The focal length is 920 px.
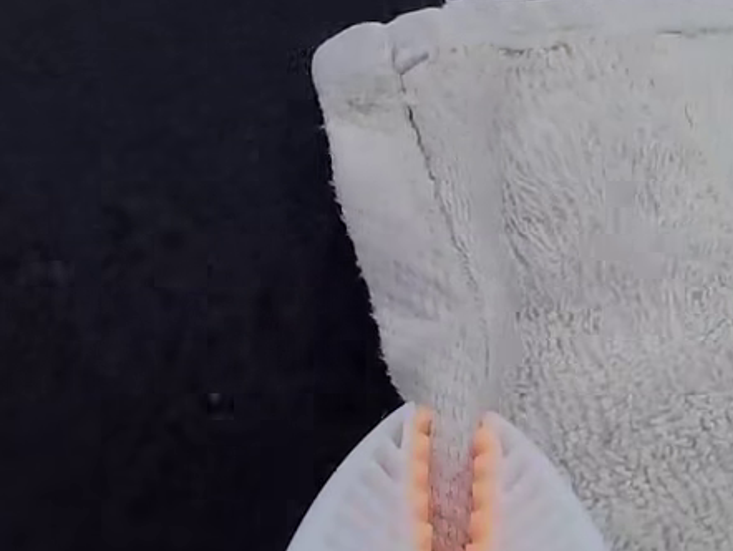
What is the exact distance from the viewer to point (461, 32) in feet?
0.521

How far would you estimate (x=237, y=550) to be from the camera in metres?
0.119

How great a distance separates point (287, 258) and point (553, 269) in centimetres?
4.3

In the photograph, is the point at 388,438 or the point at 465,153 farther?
the point at 465,153

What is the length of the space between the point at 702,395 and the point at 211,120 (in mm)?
90

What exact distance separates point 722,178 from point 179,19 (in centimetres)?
9.7

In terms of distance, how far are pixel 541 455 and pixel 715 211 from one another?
46 mm

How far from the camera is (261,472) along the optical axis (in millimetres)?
123

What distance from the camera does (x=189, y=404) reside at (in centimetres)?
12.7

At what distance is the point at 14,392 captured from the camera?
12.9cm

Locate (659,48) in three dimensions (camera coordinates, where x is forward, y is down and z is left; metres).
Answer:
(0.145, -0.039, -0.049)

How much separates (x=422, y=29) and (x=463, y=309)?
5.1 centimetres

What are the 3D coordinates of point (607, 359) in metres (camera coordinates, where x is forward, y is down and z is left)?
(0.139, 0.013, -0.038)

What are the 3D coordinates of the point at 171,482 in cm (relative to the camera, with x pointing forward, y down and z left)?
(12.3, 2.9, 2.8)

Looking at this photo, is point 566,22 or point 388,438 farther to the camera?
point 566,22

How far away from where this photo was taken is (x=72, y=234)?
13.9cm

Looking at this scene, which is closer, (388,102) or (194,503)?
(194,503)

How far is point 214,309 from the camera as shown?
133mm

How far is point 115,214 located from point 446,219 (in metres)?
0.054

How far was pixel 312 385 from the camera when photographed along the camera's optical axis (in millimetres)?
127

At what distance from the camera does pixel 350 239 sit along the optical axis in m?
0.136
